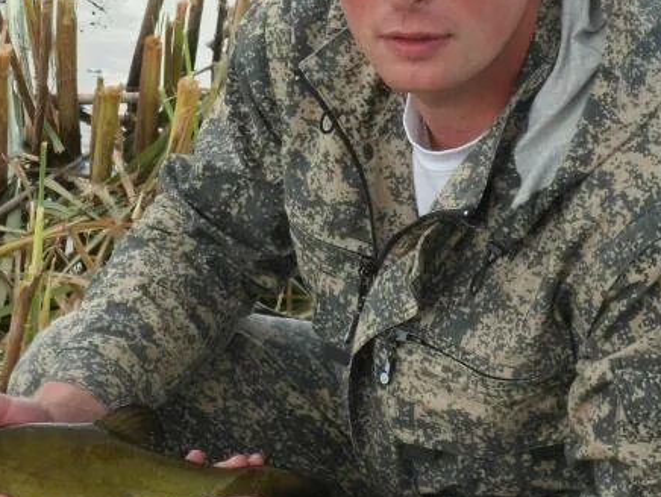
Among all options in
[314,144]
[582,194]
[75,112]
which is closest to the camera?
[582,194]

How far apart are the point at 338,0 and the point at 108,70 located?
3.89 meters

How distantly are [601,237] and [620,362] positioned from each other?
7.9 inches

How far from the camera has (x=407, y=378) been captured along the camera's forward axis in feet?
9.91

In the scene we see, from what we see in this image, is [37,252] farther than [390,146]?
Yes

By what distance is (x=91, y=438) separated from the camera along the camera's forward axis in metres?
2.87

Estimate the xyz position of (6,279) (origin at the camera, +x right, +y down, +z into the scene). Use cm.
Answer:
(-88, 8, 461)

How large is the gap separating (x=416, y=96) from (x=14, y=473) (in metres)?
0.93

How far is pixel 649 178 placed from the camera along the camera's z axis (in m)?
2.62

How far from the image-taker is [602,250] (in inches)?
104

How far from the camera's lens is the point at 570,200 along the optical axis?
107 inches

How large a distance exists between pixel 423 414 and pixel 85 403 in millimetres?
633

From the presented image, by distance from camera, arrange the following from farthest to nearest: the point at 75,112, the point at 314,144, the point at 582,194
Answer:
the point at 75,112, the point at 314,144, the point at 582,194

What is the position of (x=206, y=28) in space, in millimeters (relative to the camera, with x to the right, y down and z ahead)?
(-513, -917, 7102)

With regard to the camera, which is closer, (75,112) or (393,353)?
(393,353)

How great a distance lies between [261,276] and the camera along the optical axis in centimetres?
350

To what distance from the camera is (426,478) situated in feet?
10.2

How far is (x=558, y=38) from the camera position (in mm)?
2843

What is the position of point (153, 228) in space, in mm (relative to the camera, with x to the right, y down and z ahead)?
(-359, -41, 3482)

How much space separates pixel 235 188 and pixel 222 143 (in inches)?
3.9

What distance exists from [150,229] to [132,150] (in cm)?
221

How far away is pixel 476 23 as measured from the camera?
2688 mm

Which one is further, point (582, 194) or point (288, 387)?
point (288, 387)
